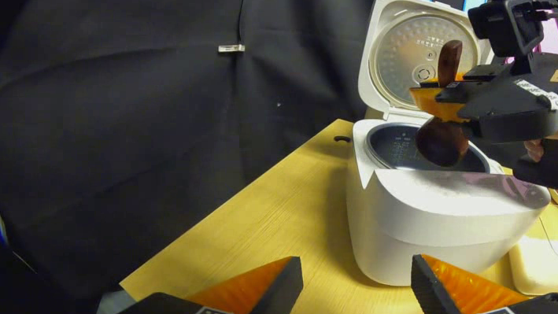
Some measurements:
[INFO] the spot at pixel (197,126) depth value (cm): 78.8
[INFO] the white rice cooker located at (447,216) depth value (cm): 16.4
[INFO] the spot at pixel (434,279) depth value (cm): 9.5
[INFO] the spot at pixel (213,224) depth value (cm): 38.6
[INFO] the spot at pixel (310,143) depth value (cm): 64.9
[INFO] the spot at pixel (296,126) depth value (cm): 88.3
